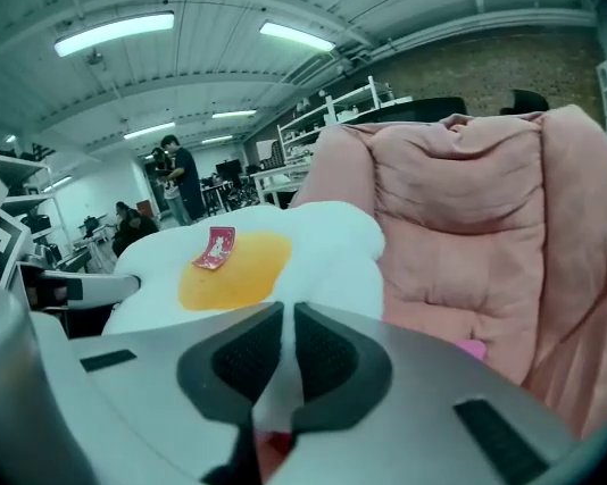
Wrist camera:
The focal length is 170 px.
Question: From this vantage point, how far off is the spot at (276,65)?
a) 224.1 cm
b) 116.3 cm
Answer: a

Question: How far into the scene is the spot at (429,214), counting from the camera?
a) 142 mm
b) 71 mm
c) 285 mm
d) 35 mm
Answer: c

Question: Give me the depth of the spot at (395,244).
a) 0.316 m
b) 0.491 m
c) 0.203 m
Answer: a

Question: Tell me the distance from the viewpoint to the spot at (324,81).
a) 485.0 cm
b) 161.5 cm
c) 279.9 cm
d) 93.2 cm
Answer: c

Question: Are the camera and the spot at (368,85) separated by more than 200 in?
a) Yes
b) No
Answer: b

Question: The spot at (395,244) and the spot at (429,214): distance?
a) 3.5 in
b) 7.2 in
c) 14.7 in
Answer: a

